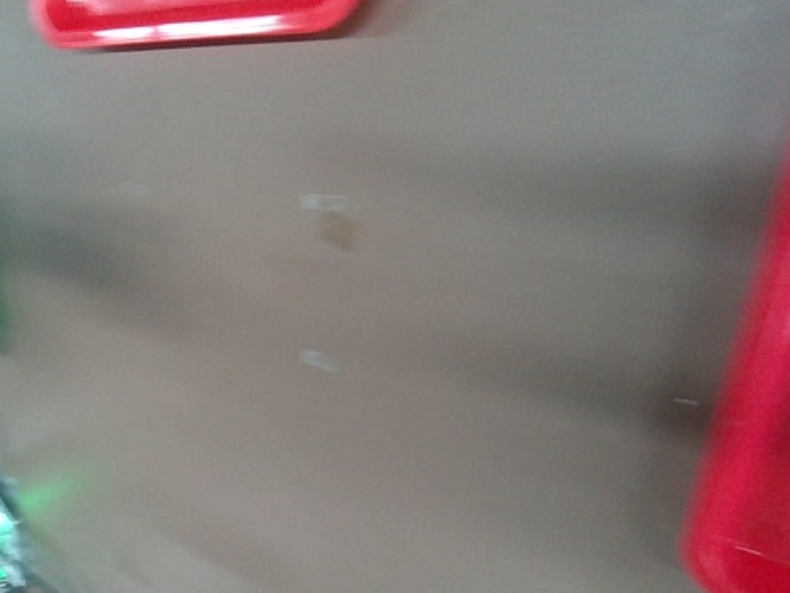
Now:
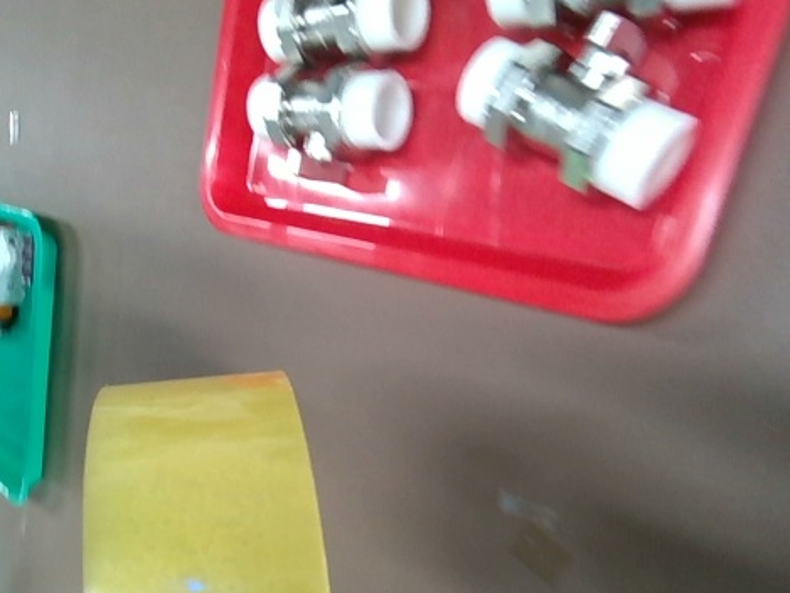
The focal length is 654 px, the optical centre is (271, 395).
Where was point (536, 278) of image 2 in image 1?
[279, 12]
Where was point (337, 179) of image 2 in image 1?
out of view
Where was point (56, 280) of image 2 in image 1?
out of view
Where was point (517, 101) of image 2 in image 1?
out of view
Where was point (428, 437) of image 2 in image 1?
[250, 171]
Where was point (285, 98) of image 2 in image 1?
out of view
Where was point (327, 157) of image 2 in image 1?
out of view
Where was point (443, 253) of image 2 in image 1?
[220, 14]
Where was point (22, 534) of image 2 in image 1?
out of view
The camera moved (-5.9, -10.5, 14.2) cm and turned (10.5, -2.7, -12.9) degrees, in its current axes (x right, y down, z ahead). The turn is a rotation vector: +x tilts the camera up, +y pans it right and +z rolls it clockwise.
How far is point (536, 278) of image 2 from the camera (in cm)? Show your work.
In image 1: (279, 12)
Lens distortion: small
Without the rotation = (279, 12) rotated by (-10.5, 2.7, 12.9) degrees = (374, 170)
Disparity in x = 374 − 536 = -162 px
Pixels from centre = 374 − 271 = 103 px
Depth = (focal length × move right − pixels from centre × move ahead) / disparity = (654 × (-5.9) − 103 × 14.2) / (-162) = (-3858.6 − 1462.6) / (-162) = -5321.2 / (-162) = 32.8 cm
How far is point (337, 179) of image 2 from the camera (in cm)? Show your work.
In image 1: out of view, so can't triangulate
Depth by eye ≈ 43.0 cm
